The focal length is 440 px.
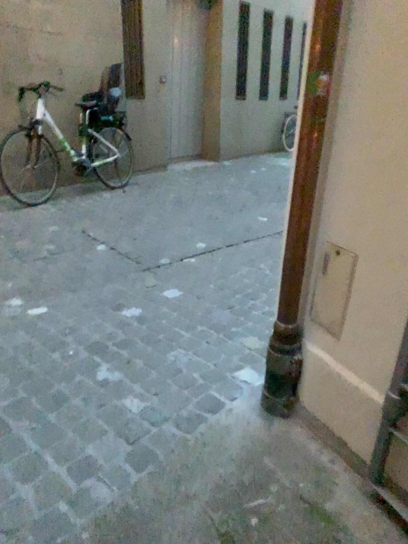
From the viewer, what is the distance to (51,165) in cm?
464

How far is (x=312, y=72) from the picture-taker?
1.25m

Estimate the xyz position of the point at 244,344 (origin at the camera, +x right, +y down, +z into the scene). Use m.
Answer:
(0.20, 0.37, 2.11)

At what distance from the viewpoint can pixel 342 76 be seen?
129cm

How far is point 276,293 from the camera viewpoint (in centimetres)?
260

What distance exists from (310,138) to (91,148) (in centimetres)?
383

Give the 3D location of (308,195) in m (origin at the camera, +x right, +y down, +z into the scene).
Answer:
(0.33, -0.22, 1.39)

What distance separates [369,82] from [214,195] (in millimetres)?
3769

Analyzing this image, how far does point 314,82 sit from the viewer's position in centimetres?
125

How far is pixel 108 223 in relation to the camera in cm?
379

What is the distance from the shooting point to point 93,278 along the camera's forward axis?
2.79 metres

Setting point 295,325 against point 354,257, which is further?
point 295,325

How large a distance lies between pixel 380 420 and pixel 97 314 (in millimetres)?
1509

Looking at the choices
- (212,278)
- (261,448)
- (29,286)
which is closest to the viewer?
(261,448)

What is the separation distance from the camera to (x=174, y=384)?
1.80 m

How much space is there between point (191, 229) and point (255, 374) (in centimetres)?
211

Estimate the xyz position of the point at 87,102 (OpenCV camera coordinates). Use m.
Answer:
(-1.24, -1.75, 4.75)

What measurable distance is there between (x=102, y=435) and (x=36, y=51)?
408 centimetres

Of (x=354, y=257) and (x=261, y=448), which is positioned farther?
(x=261, y=448)

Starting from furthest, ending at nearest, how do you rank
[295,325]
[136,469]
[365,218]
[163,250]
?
[163,250], [295,325], [136,469], [365,218]

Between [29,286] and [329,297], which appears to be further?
[29,286]

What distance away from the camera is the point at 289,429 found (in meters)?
1.60

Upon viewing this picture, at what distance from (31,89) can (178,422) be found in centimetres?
392
